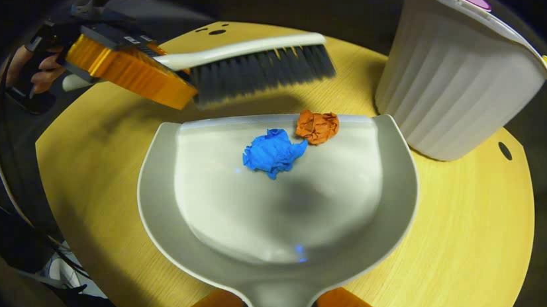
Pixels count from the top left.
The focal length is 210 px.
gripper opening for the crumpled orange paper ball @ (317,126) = 0.04 m
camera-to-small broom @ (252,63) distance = 0.15 m
